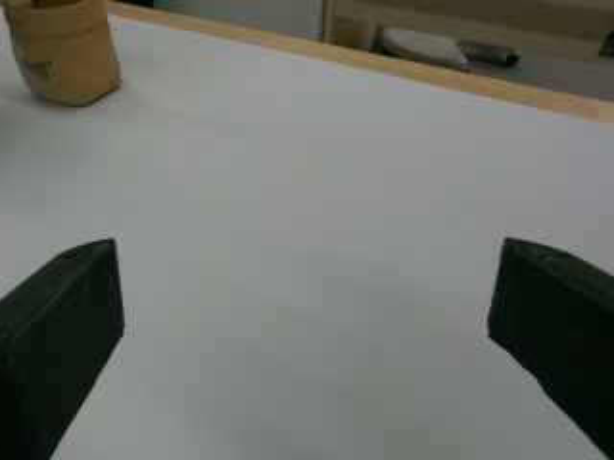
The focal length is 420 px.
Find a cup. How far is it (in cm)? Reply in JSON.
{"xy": [62, 52], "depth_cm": 31.8}
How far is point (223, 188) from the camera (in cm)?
27.0
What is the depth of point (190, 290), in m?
0.211
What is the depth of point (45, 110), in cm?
34.7
